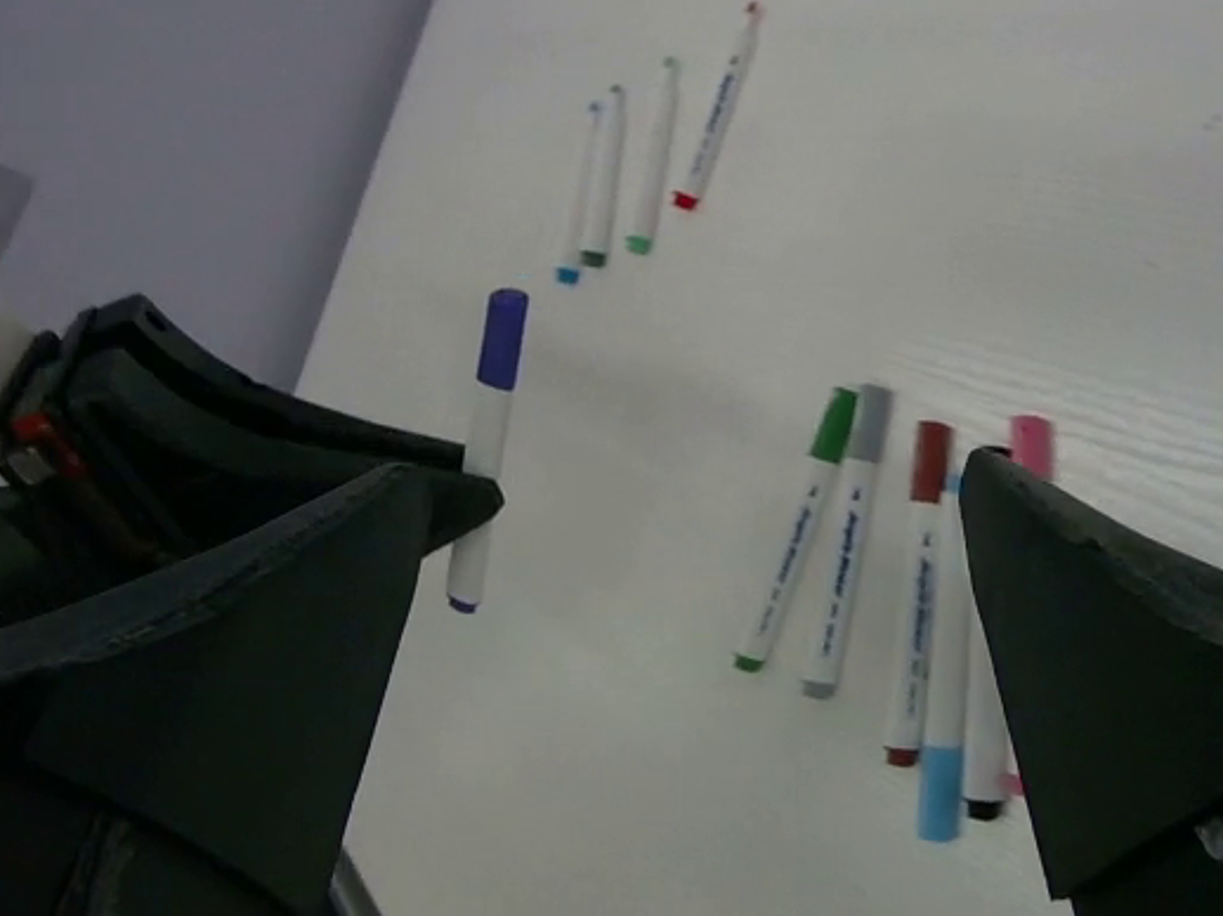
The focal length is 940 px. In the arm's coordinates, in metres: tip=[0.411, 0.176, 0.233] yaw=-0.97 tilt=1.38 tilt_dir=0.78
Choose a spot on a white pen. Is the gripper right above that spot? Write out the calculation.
White pen: pixel (874, 402)
Going straight down, the gripper lands at: (1152, 617)
Gap right in the image ≈ -0.086 m
Gap up in the image ≈ 0.092 m
Image right, in the arm's axes = (cos(yaw), sin(yaw)) = (cos(-0.97), sin(-0.97)) = (0.565, -0.825)
Image up, in the arm's axes = (-sin(yaw), cos(yaw)) = (0.825, 0.565)
Move = gap right × image right + gap up × image up = -0.086 × (0.565, -0.825) + 0.092 × (0.825, 0.565) = (0.027, 0.123) m
New position = tip + move = (0.411, 0.176) + (0.027, 0.123) = (0.438, 0.299) m
Length of the move = √(0.027² + 0.123²) = 0.126 m
Lined up (within 0.02 m)? 0.126 ≥ 0.02, so no
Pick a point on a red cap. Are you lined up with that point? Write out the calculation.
Red cap: pixel (933, 437)
Going straight down, the gripper lands at: (1152, 617)
Gap right in the image ≈ -0.064 m
Gap up in the image ≈ 0.072 m
Image right, in the arm's axes = (cos(yaw), sin(yaw)) = (cos(-0.97), sin(-0.97)) = (0.565, -0.825)
Image up, in the arm's axes = (-sin(yaw), cos(yaw)) = (0.825, 0.565)
Move = gap right × image right + gap up × image up = -0.064 × (0.565, -0.825) + 0.072 × (0.825, 0.565) = (0.023, 0.093) m
New position = tip + move = (0.411, 0.176) + (0.023, 0.093) = (0.434, 0.269) m
Length of the move = √(0.023² + 0.093²) = 0.096 m
Lined up (within 0.02 m)? 0.096 ≥ 0.02, so no
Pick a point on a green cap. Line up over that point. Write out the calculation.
Green cap: pixel (832, 430)
Going straight down, the gripper lands at: (1152, 617)
Gap right in the image ≈ -0.108 m
Gap up in the image ≈ 0.086 m
Image right, in the arm's axes = (cos(yaw), sin(yaw)) = (cos(-0.97), sin(-0.97)) = (0.565, -0.825)
Image up, in the arm's axes = (-sin(yaw), cos(yaw)) = (0.825, 0.565)
Move = gap right × image right + gap up × image up = -0.108 × (0.565, -0.825) + 0.086 × (0.825, 0.565) = (0.010, 0.138) m
New position = tip + move = (0.411, 0.176) + (0.010, 0.138) = (0.421, 0.314) m
Length of the move = √(0.010² + 0.138²) = 0.138 m
Already lined up (within 0.02 m)? 0.138 ≥ 0.02, so no
